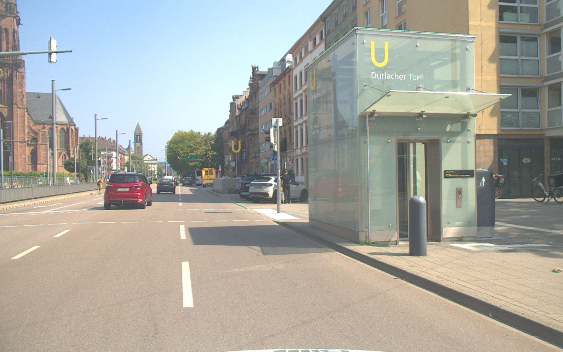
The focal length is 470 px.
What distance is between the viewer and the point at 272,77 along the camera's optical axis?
75.6m

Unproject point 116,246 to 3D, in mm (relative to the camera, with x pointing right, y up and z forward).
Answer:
(-3547, -1439, 10240)

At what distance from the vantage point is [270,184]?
85.7 ft

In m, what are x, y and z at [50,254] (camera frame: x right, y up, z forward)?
(-4.41, -1.43, 9.12)

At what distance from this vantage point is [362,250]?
349 inches

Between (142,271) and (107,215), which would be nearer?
(142,271)

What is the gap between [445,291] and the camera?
609 centimetres

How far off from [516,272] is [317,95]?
674cm

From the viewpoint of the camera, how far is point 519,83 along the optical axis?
82.7ft

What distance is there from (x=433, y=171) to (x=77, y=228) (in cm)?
973

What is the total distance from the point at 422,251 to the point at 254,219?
871 cm

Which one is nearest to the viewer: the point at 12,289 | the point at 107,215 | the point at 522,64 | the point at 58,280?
the point at 12,289

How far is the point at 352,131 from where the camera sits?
10.1 metres

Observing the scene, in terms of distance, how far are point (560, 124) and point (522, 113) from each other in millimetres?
1912

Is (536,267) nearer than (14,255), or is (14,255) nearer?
(536,267)

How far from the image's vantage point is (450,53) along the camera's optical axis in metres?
10.2

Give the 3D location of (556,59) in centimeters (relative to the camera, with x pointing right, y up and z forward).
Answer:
(1458, 587, 2496)

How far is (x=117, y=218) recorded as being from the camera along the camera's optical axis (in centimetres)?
1645

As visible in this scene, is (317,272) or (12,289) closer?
(12,289)

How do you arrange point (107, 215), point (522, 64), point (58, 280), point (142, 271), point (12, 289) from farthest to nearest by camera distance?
point (522, 64) > point (107, 215) > point (142, 271) > point (58, 280) > point (12, 289)

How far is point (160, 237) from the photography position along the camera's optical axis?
11.6 meters

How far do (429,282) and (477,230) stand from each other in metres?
4.58

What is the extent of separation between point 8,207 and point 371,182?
78.5 feet
